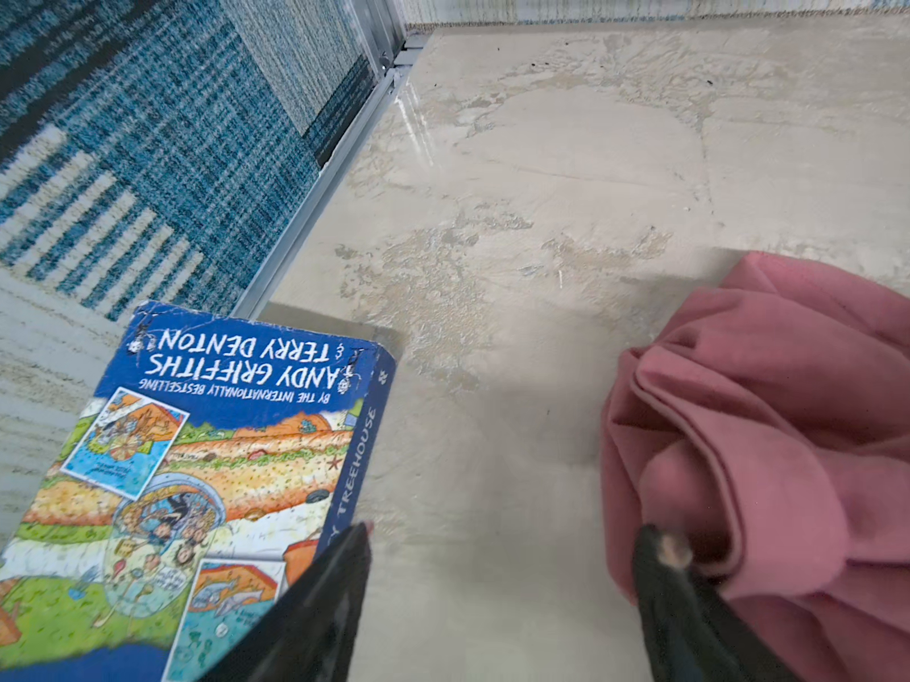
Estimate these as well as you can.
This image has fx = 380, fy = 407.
The lateral shift required before the jaws line up with the book is 5 inches to the left.
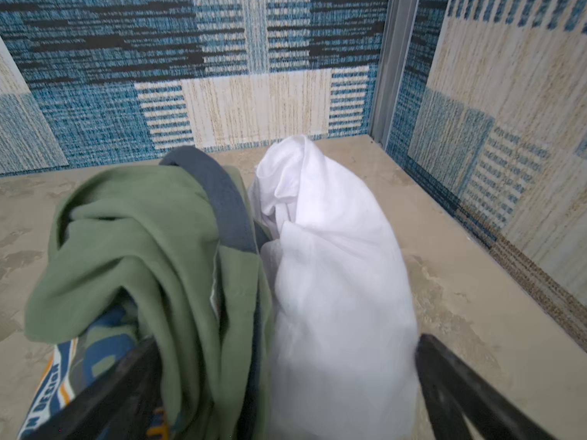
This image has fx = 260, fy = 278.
The lateral shift required before the jaws line up with the green garment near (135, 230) is 3 inches to the left.
